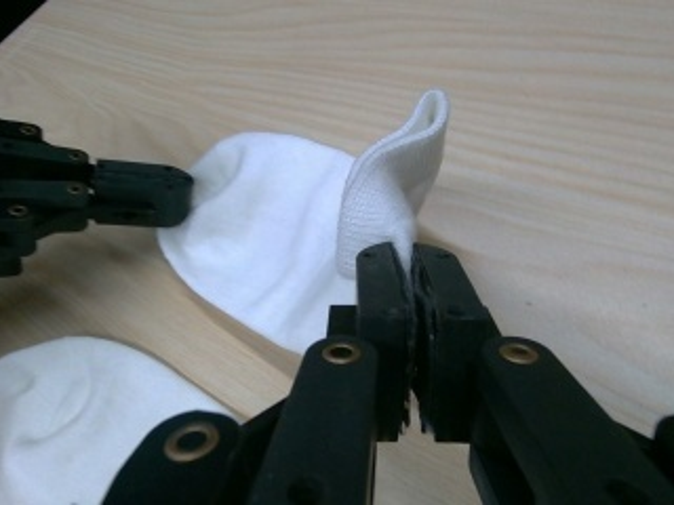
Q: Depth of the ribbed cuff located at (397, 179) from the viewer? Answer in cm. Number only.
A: 12.9
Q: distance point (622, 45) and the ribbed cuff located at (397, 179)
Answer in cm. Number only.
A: 14.4
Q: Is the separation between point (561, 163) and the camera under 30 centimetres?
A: Yep
